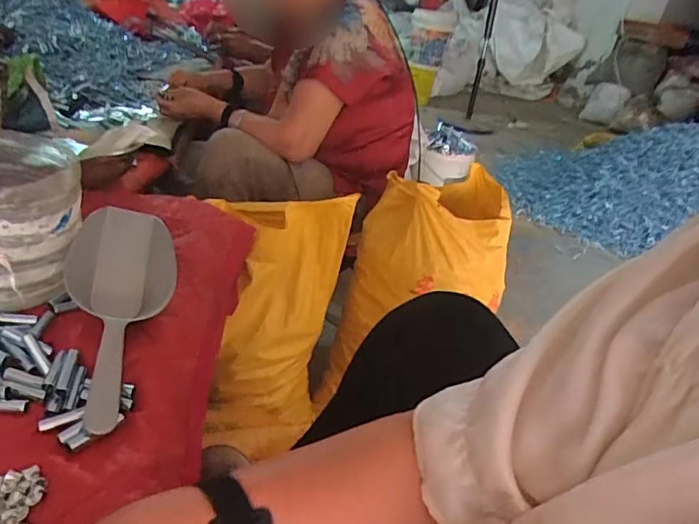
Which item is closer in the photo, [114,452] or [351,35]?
[114,452]

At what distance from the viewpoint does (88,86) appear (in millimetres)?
1012

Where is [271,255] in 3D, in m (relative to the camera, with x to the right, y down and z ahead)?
(-0.125, -0.010, 0.838)

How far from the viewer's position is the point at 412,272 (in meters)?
0.91

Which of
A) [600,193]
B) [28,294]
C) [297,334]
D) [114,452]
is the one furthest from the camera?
[600,193]

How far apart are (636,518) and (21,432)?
1.398 ft

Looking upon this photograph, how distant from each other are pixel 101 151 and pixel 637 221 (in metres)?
2.04

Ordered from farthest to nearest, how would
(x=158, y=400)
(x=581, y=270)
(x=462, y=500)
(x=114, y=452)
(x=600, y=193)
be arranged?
1. (x=600, y=193)
2. (x=581, y=270)
3. (x=158, y=400)
4. (x=114, y=452)
5. (x=462, y=500)

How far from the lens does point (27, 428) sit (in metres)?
0.41

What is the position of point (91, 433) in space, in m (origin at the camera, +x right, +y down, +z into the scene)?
(-0.208, 0.138, 0.413)

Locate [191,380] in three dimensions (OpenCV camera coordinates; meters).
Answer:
(-0.159, 0.119, 0.523)

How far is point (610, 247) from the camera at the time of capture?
212.3 cm

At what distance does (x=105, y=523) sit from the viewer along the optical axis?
0.28 metres

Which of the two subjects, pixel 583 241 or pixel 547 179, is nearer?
pixel 583 241

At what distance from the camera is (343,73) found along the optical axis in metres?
1.00

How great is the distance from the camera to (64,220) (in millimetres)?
502

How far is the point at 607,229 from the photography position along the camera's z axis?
7.020 feet

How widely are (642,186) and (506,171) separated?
77.9 centimetres

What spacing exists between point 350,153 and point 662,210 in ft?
4.95

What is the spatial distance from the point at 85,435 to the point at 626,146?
8.087 feet

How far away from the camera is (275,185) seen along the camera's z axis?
1.03 metres

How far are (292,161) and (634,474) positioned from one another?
0.98 meters

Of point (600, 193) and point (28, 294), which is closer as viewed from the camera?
point (28, 294)
